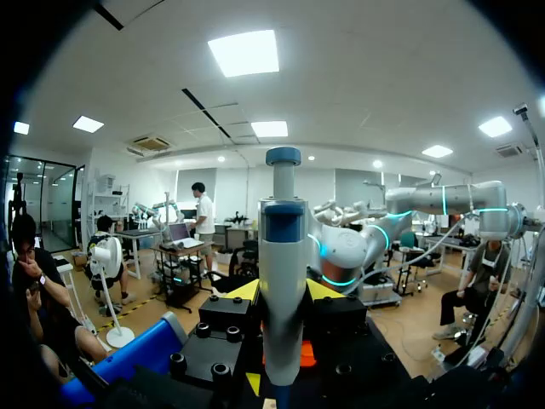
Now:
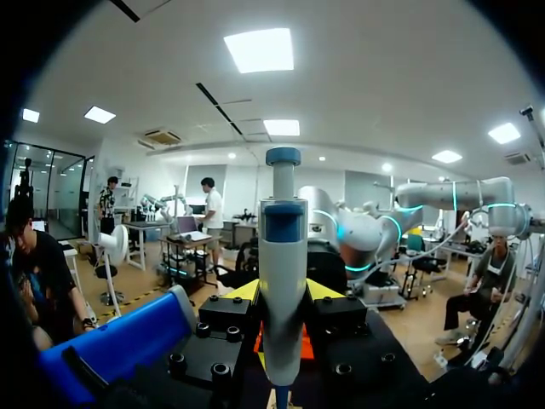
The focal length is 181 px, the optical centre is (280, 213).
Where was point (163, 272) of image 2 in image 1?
[158, 280]
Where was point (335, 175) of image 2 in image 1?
[326, 173]
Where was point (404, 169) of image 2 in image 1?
[395, 165]
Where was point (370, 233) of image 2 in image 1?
[354, 251]
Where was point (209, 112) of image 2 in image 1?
[196, 116]
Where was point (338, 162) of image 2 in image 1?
[328, 160]
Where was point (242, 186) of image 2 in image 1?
[232, 189]
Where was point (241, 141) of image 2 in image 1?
[229, 144]
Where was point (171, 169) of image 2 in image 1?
[161, 175]
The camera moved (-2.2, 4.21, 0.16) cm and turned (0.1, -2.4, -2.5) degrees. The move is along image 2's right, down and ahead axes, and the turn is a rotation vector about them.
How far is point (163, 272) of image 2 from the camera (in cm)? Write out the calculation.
Match in image 1: (158, 280)
Lens distortion: too large to triangulate
Depth by eye ≈ 232.0 cm
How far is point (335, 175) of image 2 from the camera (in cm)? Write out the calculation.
Match in image 1: (326, 173)
Lens distortion: small
Corrected for the turn = (326, 173) rotated by (-0.1, 2.4, 2.5) degrees = (336, 175)
Shift in x = 336 - 335 = 1 px, too small to triangulate
Depth by eye ≈ 514.1 cm
